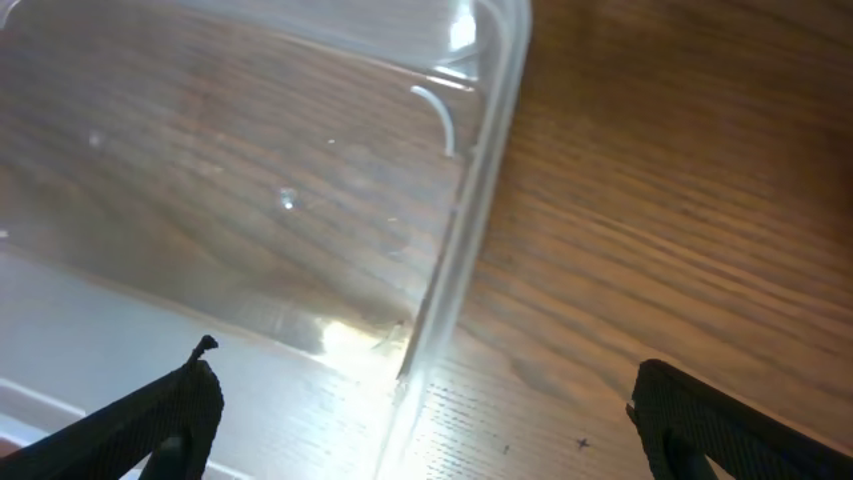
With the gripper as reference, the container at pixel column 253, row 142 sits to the left.
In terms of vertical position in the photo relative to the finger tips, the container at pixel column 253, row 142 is further up.
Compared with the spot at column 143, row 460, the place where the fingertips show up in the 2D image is higher.
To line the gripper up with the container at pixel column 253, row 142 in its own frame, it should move 9.1cm to the left and 2.2cm up.
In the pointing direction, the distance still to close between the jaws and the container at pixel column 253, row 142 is 15.8cm.
